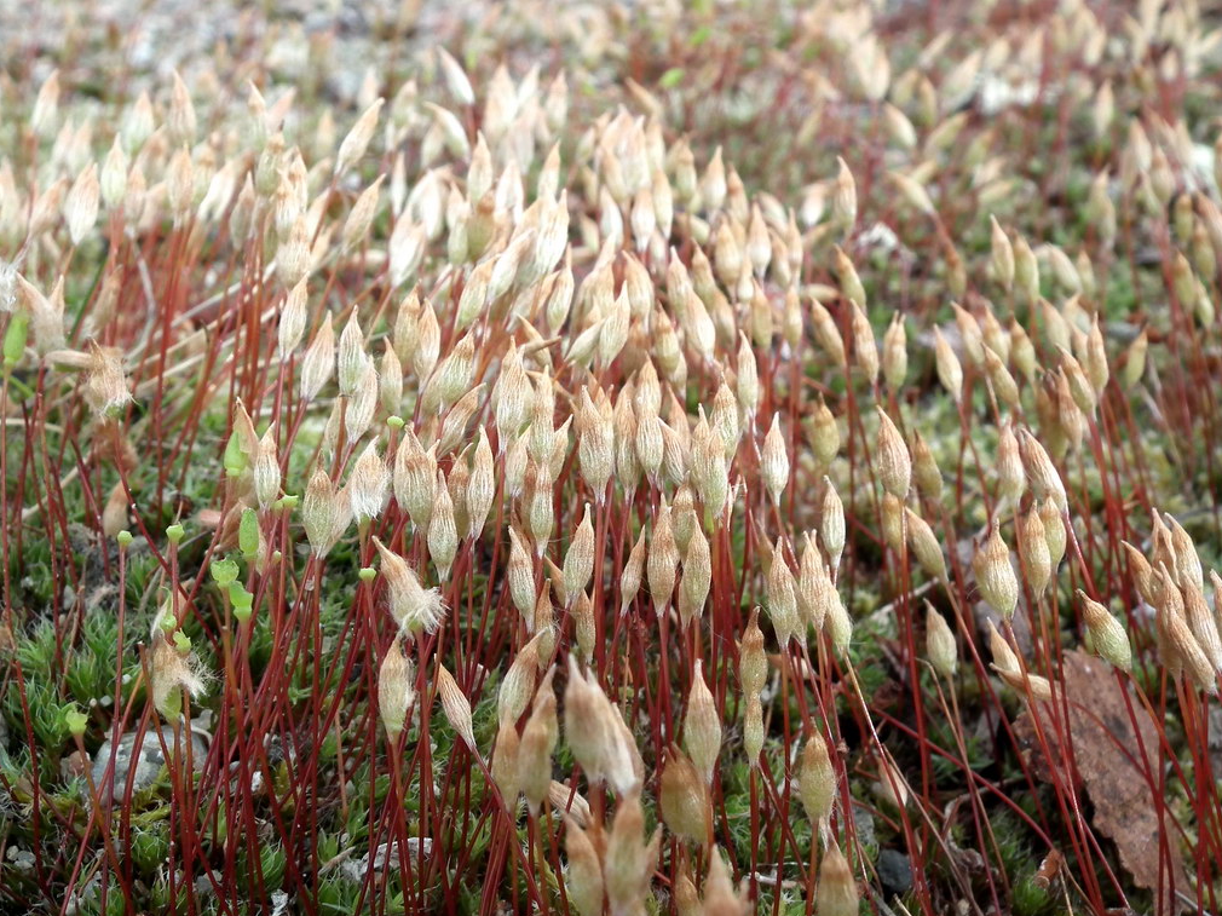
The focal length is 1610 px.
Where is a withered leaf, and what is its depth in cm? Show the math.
Position in the image: (1116, 772)
Edges: (1067, 651), (1171, 915)
Size in the image = √((1171 - 1067)² + (915 - 651)²) = 284 px
Physical size ≈ 1.4 cm
Depth = focal length · physical size / size in the image = 1610 · 1.4 / 284 = 7.9 cm
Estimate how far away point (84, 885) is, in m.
0.070
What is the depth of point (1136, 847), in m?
0.078
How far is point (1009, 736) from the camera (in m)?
0.083
